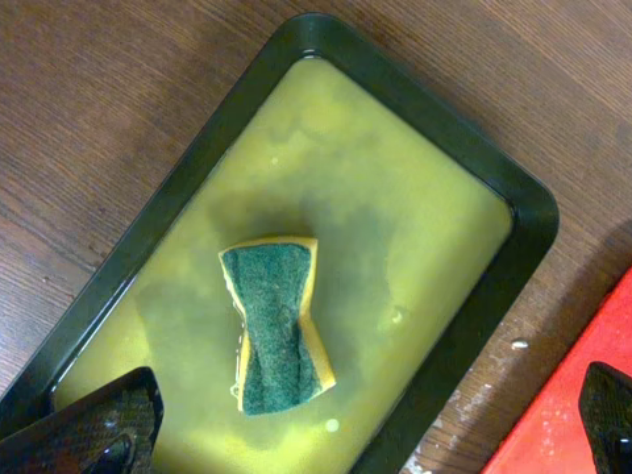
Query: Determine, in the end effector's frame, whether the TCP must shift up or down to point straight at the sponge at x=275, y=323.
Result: Go down.
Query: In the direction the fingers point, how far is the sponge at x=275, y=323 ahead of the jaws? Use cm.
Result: Something like 11.5 cm.
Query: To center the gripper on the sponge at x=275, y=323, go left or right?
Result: Pretty sure it's left.
